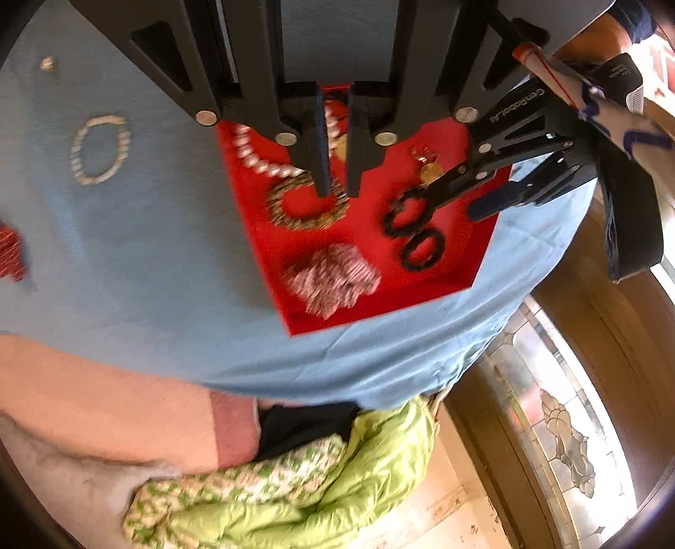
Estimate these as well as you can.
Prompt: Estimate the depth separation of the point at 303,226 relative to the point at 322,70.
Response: Close to 7.3 centimeters.

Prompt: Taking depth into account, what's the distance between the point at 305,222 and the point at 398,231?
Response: About 9.2 centimeters, straight-line.

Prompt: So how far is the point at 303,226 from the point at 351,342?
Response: Around 23.1 centimeters, point to point.

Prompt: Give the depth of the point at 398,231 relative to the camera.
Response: About 24.7 centimeters from the camera.

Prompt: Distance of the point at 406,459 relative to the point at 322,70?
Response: About 75.1 centimeters apart.

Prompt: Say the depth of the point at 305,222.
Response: Maybe 21.4 centimeters.

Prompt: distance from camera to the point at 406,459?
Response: It's 49.5 centimeters away.

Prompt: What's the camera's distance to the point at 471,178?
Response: Depth: 13.7 centimeters.

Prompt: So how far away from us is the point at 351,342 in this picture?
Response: About 37.9 centimeters from the camera.

